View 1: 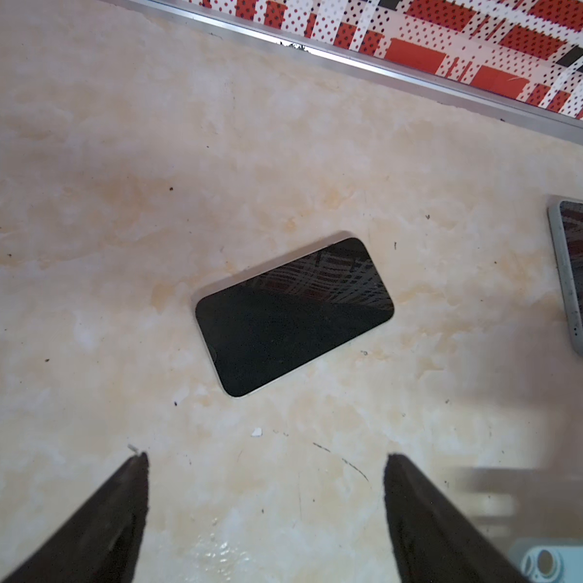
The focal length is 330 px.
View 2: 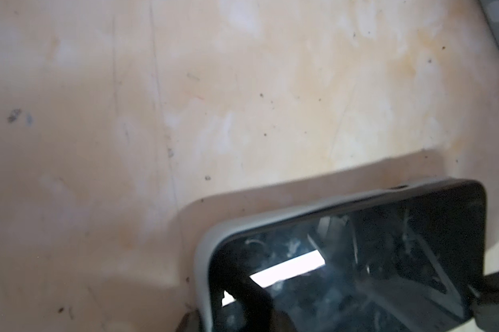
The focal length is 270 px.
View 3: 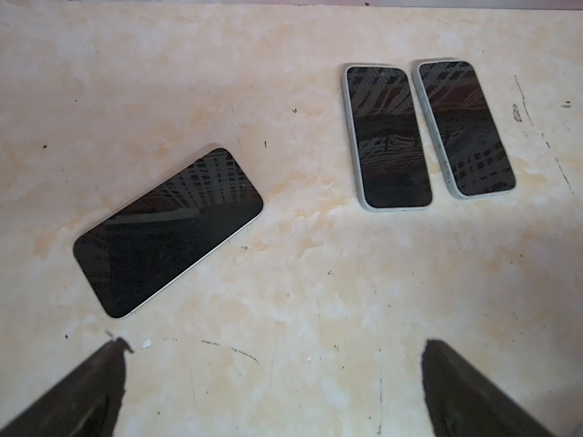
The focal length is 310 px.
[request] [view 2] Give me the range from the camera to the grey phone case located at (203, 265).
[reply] 9 centimeters.
